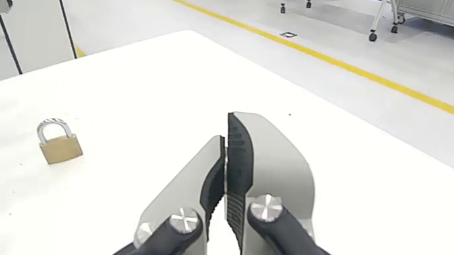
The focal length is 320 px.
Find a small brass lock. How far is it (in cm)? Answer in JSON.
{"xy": [59, 142], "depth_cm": 40.7}
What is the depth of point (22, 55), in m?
1.947
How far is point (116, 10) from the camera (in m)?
3.411
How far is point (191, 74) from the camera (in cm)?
59.2
